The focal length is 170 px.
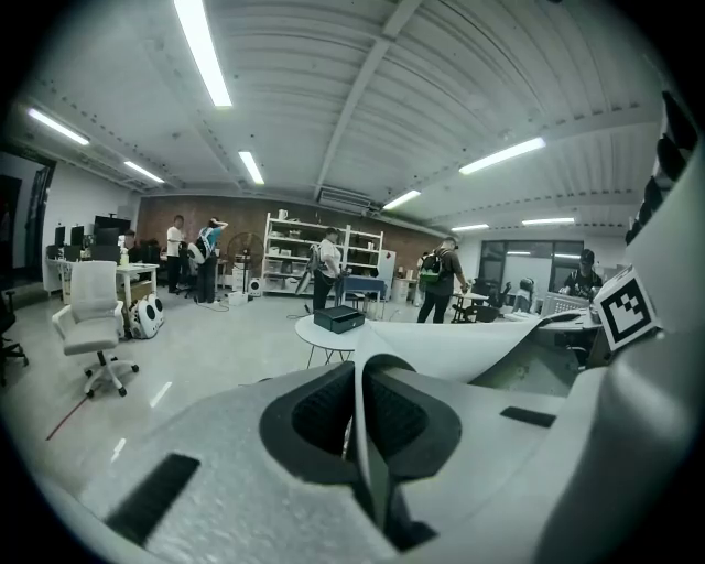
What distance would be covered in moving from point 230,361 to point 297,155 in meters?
3.31

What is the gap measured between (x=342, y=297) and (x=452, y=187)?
3176 millimetres

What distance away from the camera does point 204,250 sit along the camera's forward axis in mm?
2413

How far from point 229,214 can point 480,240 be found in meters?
7.97

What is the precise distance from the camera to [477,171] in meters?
2.11

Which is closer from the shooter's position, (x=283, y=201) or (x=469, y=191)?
(x=469, y=191)

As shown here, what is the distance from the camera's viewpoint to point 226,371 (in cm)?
118.6

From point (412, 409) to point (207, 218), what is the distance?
215.43 inches

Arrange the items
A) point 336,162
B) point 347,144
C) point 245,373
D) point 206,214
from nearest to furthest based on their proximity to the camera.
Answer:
point 245,373 → point 347,144 → point 336,162 → point 206,214

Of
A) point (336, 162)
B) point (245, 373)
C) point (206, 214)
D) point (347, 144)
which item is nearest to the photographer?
point (245, 373)

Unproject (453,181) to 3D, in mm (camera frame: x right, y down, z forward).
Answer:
(1948, -1923, 2646)

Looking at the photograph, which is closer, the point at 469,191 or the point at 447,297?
the point at 447,297

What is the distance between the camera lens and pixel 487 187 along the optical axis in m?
2.48

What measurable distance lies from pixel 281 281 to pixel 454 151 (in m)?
4.26

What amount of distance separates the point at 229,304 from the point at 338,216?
3.56 m

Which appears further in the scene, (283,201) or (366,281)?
(283,201)

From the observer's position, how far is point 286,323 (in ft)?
8.14

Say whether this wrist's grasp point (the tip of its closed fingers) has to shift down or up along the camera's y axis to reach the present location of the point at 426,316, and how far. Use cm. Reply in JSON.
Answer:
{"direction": "down", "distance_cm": 56.0}

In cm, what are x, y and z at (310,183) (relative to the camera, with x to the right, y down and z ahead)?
(-100.2, -230.4, 355.2)

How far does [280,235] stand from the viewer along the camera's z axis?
3.81m

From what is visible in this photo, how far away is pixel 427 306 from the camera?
259.0 cm

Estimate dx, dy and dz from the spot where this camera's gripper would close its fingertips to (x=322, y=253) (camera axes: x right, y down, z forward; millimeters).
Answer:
(-481, -470, 2448)

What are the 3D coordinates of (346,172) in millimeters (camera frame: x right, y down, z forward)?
(-123, -2220, 3058)

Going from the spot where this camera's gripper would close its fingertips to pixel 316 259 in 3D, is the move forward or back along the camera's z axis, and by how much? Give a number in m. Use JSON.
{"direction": "forward", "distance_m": 2.519}

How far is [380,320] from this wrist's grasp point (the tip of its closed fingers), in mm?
3194

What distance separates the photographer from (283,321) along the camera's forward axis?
256.3 centimetres

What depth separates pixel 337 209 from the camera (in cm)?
456.4
